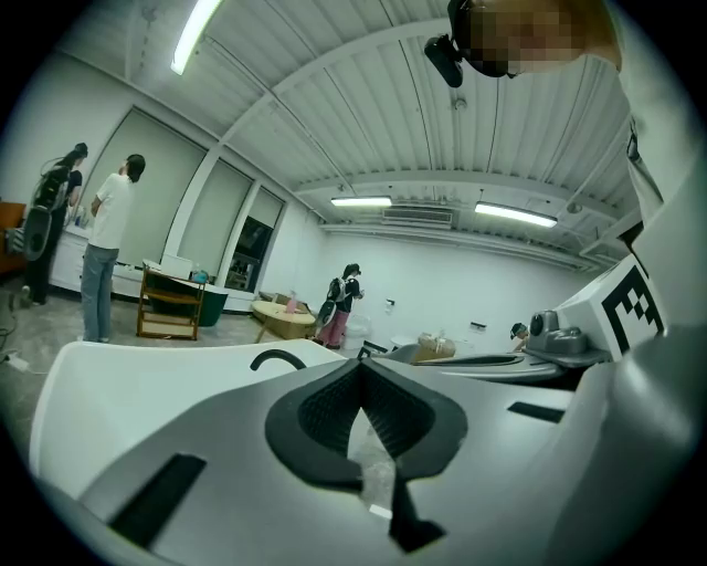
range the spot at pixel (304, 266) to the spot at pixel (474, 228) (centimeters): 391
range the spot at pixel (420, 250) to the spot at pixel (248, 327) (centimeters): 360
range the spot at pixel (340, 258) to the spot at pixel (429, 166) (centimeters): 283
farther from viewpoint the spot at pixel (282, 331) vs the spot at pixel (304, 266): spot at pixel (304, 266)
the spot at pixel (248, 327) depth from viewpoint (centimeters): 244
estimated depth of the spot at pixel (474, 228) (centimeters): 284
